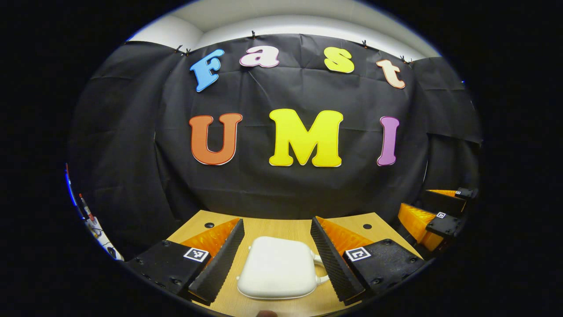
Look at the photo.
How far do you reckon the desk at [281, 226] is from point [325, 185]?
A. 4.5 inches
B. 20.7 inches
C. 7.5 inches
D. 12.5 inches
D
In this photo, does the desk at [281, 226] lie less than 48 inches from the point the shot was taken from?
A. Yes
B. No
A
Give the depth of point [325, 185] relative to the camera.
A. 52.8 inches
B. 11.6 inches
C. 24.7 inches
C
Give me the range from the camera to point [186, 228].
A. 10.2 inches
B. 3.0 inches
C. 18.9 inches
D. 5.5 inches
C
Find the depth of point [282, 54].
A. 10.8 inches
B. 21.1 inches
C. 2.8 inches
D. 5.5 inches
B
Please give distance of point [243, 216] from point [282, 54].
A. 75.2 inches
B. 39.8 inches
C. 268.5 inches
D. 142.1 inches
B
Could you tell me how far apart point [234, 108] and point [191, 87] really are?
A. 29.0 inches
B. 14.4 inches
B
